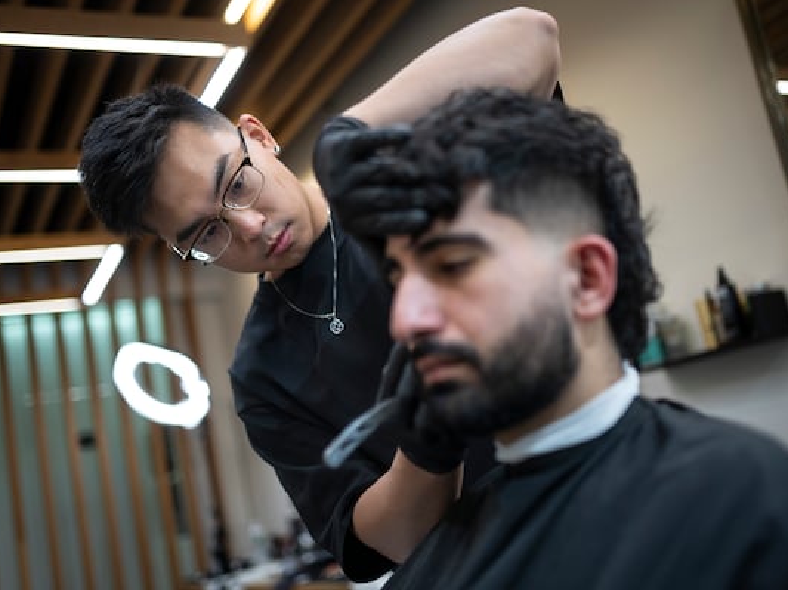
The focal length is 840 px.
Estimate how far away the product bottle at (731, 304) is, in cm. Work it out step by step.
Edges: (720, 266), (736, 341)
Real size ≈ 30.1 cm
Size in pixels = √((736 - 720)² + (341 - 266)²) = 77 px
Depth = focal length · real size / size in pixels = 840 · 30.1 / 77 = 328.4 cm
